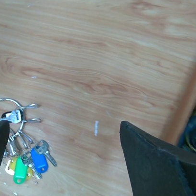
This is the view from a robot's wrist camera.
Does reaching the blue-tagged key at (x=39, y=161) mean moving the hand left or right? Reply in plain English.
From what I can see, left.
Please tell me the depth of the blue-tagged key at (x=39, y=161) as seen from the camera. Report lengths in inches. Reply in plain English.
Depth: 13.2 inches.
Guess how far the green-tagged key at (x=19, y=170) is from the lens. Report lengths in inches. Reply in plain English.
I'd say 13.0 inches.
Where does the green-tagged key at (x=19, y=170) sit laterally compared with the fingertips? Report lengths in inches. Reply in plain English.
For the green-tagged key at (x=19, y=170): 3.4 inches left.
